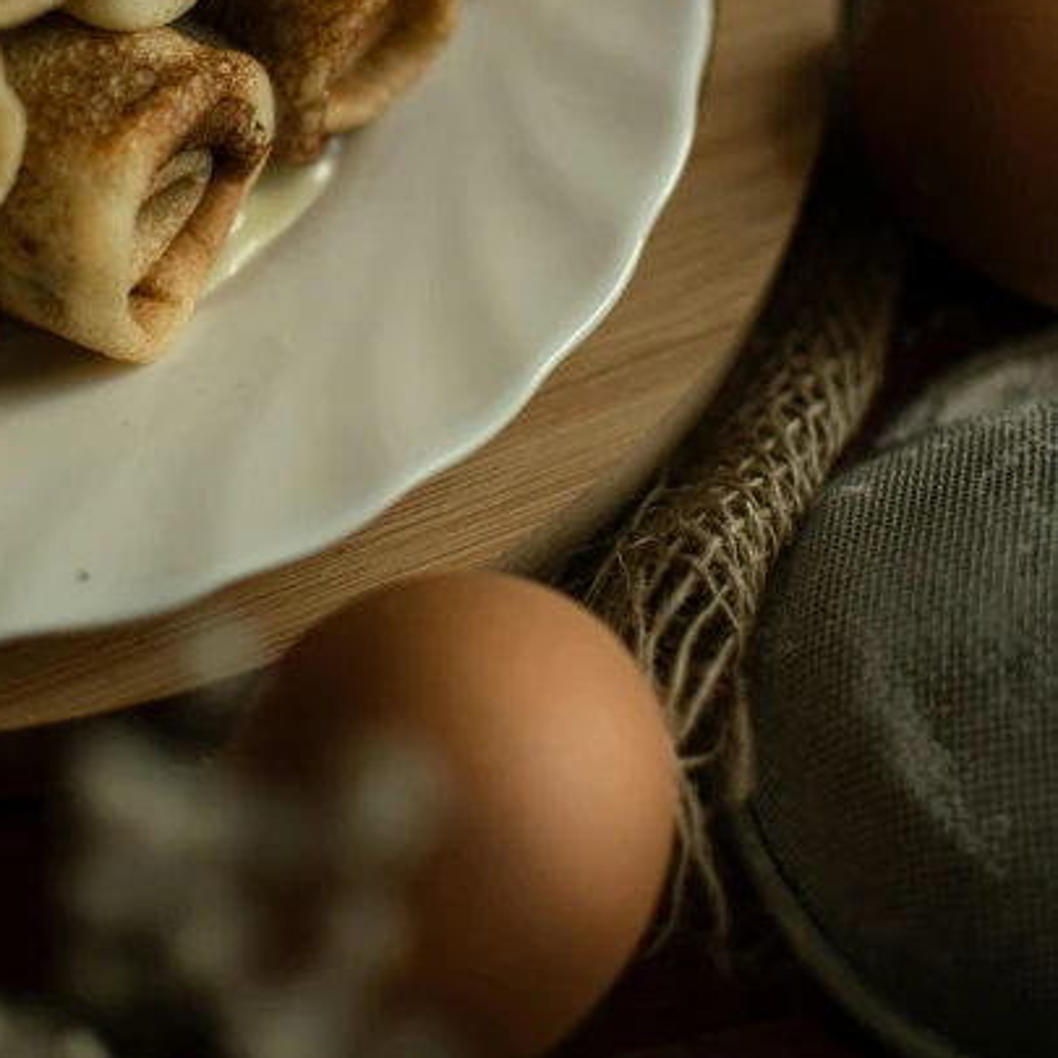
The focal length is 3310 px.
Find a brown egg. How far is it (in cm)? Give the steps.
Pixel: (508, 790)
Edge pixels: (393, 586), (591, 1004)
Apparent span = sqrt((591 - 393)^2 + (1004 - 586)^2) = 463 px
Physical span: about 4.8 cm
Depth = focal length * physical span / apparent span = 3310 * 4.8 / 463 = 34.3 cm
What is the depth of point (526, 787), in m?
0.339
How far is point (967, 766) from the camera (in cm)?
36.6
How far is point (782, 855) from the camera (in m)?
0.375
